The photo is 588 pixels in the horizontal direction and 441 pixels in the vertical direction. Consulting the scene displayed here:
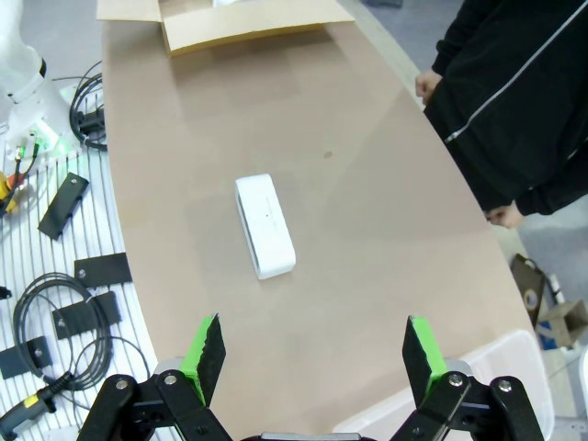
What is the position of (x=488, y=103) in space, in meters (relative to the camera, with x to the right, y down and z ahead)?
(0.377, -0.240, 0.540)

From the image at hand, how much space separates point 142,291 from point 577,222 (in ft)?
8.56

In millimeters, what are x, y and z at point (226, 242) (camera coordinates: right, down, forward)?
(-98, 21, 480)

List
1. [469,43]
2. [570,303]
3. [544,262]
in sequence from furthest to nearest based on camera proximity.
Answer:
[544,262] > [570,303] > [469,43]

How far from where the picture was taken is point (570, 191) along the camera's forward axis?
0.50 metres

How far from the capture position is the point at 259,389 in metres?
0.41

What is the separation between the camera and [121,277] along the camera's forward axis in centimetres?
56.7

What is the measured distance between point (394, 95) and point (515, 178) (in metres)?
0.31

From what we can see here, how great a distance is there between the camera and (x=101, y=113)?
669 mm

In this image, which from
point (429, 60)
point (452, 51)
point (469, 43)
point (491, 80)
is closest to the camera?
point (491, 80)

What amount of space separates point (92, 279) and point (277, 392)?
1.344 ft

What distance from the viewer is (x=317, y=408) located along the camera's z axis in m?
0.41

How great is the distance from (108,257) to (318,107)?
49.1 centimetres

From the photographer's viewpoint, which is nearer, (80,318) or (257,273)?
(257,273)

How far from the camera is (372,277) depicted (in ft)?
1.60

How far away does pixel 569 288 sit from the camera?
156.6cm

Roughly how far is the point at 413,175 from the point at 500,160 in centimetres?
20.3

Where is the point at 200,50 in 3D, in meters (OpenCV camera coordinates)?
(-0.195, -0.372, 0.615)

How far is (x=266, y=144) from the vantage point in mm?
546

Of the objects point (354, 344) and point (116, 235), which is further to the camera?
point (116, 235)

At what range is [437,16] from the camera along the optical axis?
2.23m

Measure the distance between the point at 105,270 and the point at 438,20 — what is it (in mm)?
2881

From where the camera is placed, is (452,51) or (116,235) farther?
(452,51)
